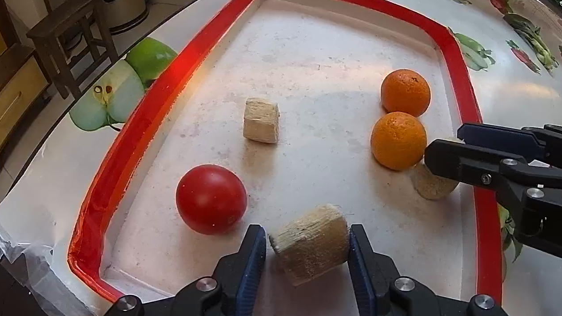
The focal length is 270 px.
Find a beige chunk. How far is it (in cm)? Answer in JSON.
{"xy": [312, 244], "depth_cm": 10.1}
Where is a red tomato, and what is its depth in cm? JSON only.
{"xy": [211, 196], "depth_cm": 10.9}
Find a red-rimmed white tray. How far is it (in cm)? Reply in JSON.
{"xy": [309, 45], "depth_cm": 21.6}
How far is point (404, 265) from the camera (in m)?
0.133
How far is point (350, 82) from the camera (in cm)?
19.9
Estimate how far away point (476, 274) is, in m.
0.122
